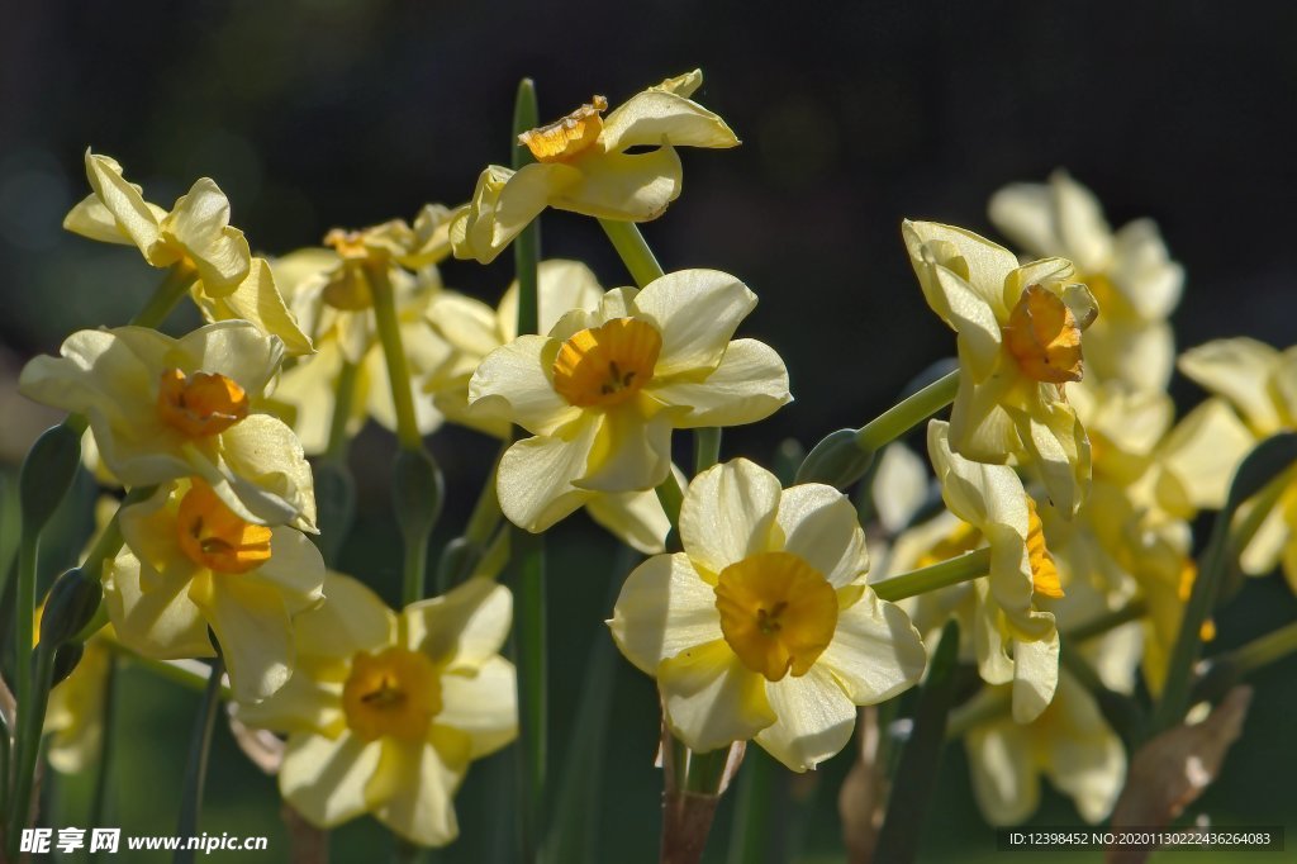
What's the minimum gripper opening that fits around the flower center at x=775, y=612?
1.7 centimeters
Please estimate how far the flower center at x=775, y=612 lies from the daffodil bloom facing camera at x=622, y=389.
3.7 centimeters
